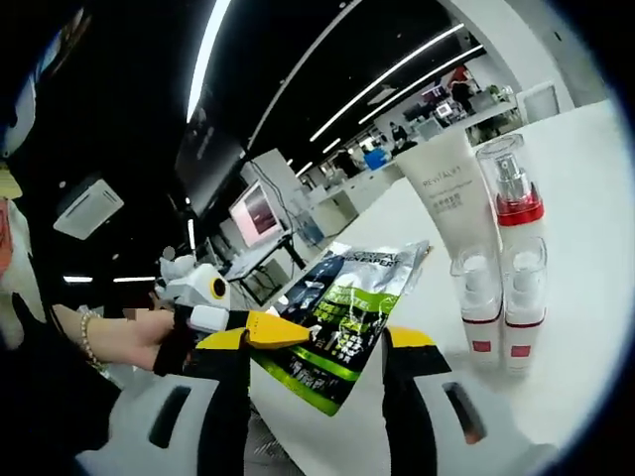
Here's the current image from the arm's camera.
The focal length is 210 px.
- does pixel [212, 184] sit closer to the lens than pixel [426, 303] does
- no
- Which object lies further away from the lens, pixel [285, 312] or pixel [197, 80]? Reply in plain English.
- My answer is pixel [197, 80].
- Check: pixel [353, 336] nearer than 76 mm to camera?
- no
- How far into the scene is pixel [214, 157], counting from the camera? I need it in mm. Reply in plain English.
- Depth: 700 mm.
